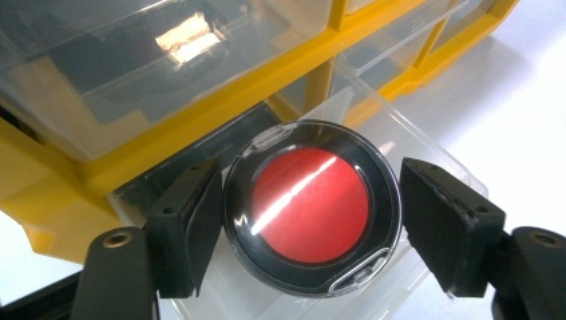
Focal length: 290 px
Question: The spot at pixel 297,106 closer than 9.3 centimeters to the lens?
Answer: Nope.

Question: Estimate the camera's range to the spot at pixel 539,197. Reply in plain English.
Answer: The depth is 22.7 centimeters.

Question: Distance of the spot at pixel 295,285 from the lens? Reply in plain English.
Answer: Estimated at 7.6 centimeters.

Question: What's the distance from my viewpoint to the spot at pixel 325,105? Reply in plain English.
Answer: 14.0 centimeters or so.

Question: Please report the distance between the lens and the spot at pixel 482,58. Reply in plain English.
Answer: About 29.6 centimeters.

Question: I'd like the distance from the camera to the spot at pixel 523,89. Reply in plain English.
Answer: 27.9 centimeters, roughly.

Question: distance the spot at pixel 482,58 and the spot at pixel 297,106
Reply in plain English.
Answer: Around 22.6 centimeters, point to point.

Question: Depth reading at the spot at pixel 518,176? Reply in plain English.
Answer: That's 23.5 centimeters.

